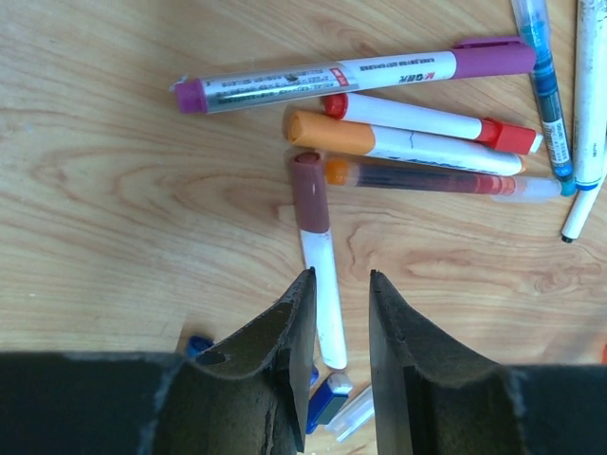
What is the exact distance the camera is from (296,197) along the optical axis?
16.1 centimetres

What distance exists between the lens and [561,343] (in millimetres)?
339

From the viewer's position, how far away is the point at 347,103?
0.142 m

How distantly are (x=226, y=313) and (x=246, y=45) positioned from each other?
0.353 feet

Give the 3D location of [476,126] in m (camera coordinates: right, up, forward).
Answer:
(0.074, 0.043, 0.168)

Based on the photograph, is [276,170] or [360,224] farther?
[360,224]

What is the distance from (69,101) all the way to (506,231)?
217mm

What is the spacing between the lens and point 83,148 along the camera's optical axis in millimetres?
130

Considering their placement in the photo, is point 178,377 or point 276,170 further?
point 276,170

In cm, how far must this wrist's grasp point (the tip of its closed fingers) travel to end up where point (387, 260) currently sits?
6.1

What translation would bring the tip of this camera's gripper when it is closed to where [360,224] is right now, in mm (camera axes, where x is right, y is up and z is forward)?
(12, 20, 36)

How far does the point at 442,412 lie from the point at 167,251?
128mm

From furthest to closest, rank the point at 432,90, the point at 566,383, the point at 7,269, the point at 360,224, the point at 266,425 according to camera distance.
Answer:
the point at 360,224 > the point at 432,90 > the point at 7,269 > the point at 266,425 > the point at 566,383

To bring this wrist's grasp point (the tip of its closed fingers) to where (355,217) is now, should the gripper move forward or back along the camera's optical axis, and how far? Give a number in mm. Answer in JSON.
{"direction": "forward", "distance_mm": 33}

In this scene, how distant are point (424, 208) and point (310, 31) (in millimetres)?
98

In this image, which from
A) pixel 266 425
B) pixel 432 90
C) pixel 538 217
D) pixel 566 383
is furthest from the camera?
pixel 538 217

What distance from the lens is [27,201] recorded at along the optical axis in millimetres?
131

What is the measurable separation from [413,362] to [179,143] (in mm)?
104

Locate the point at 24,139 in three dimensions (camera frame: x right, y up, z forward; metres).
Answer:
(-0.078, 0.025, 0.123)

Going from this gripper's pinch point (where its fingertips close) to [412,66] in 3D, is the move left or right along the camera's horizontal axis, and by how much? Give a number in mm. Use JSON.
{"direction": "right", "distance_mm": 24}

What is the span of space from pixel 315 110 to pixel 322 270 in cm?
6.8

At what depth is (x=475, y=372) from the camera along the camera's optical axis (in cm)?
6.4

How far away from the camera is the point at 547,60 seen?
165 millimetres

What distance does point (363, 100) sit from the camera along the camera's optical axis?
146mm

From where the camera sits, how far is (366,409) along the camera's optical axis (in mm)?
249

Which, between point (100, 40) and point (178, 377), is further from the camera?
point (100, 40)

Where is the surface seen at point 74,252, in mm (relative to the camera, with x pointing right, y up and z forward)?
(-75, -8, 144)
